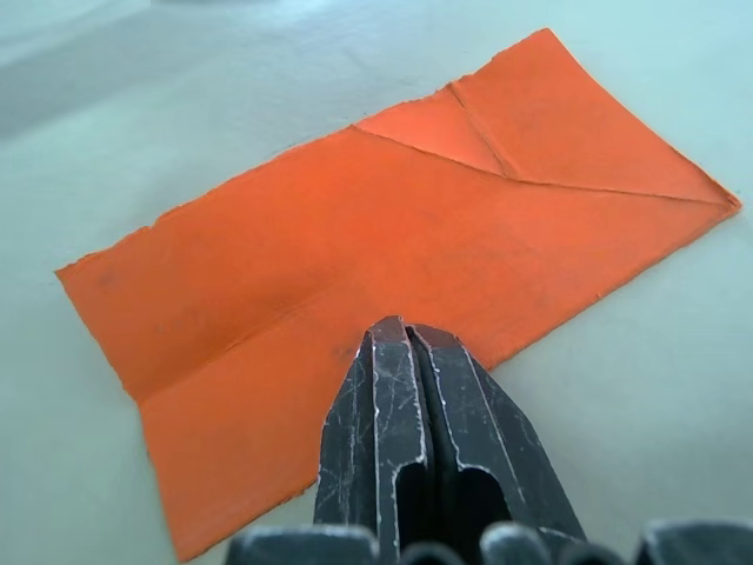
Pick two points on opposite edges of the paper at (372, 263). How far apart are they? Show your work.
Physical size ≈ 14.9 cm
Edge pixels: (138, 406), (625, 110)
Size in the image = √((625 - 138)² + (406 - 110)²) = 570 px
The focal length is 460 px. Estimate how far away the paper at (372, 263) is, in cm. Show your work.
Depth = focal length · physical size / size in the image = 460 · 14.9 / 570 = 12.0 cm
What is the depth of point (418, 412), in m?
0.063
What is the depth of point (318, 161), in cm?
13.4
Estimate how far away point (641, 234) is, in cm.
11.0
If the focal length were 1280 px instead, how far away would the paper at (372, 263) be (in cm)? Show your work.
Depth = focal length · physical size / size in the image = 1280 · 14.9 / 570 = 33.5 cm
